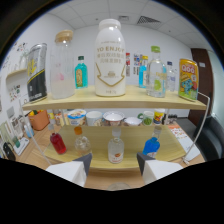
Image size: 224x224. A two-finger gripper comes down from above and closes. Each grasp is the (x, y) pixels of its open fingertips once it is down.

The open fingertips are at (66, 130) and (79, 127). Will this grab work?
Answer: No

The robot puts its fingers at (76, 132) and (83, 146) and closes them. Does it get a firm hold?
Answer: Yes

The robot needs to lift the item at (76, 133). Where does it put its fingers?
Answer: [[72, 140], [88, 136]]

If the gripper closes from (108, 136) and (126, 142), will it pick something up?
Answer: Yes

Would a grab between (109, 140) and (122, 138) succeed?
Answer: Yes

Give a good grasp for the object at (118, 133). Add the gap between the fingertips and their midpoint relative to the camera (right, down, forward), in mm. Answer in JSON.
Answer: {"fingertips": [[107, 140], [125, 140]], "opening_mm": 40, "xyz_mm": [9, 62, 186]}

